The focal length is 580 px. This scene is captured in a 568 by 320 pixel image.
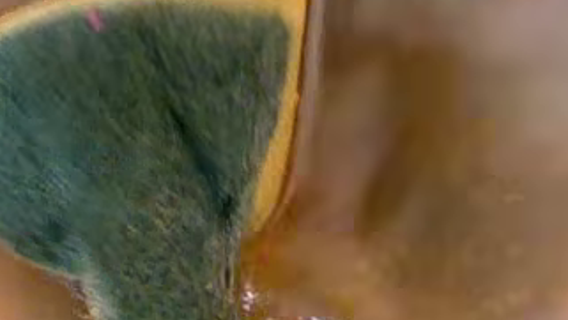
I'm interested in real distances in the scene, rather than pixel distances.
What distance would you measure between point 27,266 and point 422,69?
8.2cm

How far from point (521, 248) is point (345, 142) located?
0.040 meters

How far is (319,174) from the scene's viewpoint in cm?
10.5

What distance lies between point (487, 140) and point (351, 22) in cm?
3.2

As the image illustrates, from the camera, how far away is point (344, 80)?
10.1 centimetres

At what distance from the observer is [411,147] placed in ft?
0.345

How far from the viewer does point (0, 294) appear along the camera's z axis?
0.108 meters

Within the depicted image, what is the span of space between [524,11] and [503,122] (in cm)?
1.9

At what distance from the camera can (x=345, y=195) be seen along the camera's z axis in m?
0.107

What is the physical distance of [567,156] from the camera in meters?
0.107

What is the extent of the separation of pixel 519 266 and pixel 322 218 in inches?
1.56

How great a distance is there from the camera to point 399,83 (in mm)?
102

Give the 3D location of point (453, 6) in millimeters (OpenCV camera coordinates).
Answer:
(27, -25, 99)

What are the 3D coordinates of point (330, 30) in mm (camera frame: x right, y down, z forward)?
(7, -21, 98)

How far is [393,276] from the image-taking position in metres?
0.112

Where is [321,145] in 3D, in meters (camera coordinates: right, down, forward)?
(0.006, -0.002, 0.104)

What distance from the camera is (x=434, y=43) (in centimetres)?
10.0

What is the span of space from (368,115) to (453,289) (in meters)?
0.039
